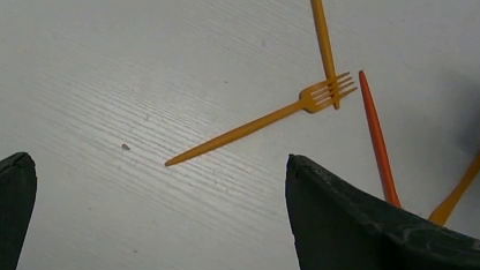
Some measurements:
whats the distance gripper tips -> the orange handle @ (441, 214)
In centimetres, please.
34.9 centimetres
